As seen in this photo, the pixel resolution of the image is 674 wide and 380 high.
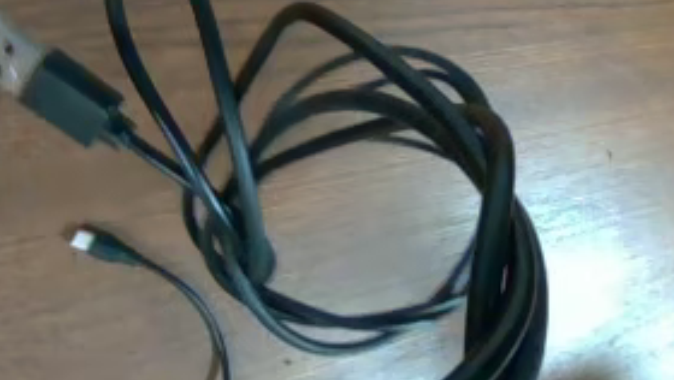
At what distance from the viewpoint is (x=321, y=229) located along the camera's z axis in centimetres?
41.6

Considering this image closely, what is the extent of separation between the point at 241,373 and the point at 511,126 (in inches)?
7.92

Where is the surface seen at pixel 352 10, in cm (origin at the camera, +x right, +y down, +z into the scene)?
(1.0, -8.9, 40.1)

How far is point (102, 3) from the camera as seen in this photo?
1.176ft

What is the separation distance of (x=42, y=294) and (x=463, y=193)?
0.705ft

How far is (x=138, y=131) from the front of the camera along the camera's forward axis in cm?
37.2

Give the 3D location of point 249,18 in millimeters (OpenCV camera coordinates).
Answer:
(-38, -80, 382)

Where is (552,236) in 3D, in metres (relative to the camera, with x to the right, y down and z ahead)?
(0.136, 0.030, 0.478)

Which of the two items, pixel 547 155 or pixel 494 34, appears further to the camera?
pixel 547 155

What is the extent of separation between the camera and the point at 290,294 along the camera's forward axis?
0.415 meters

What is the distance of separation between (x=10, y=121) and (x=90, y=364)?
0.371 ft

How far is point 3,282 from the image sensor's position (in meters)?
0.364

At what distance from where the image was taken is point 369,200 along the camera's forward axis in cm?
42.3

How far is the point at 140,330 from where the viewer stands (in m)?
0.390

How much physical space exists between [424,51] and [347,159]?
0.071m

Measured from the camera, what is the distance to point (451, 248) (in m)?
0.450

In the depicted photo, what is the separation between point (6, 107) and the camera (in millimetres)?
352

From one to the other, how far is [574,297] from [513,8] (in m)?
0.192

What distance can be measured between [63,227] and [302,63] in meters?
0.129
